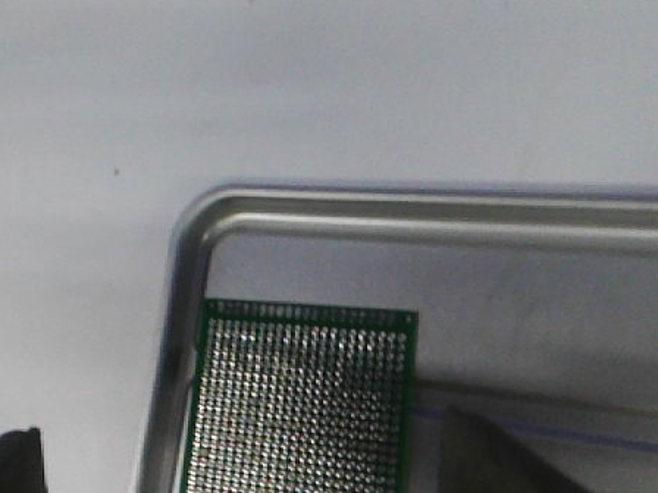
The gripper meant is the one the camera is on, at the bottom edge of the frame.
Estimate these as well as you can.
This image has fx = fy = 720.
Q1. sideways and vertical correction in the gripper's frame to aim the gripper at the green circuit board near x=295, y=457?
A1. 1.5 cm right and 3.5 cm down

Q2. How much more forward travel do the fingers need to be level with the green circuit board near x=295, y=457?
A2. approximately 5.6 cm

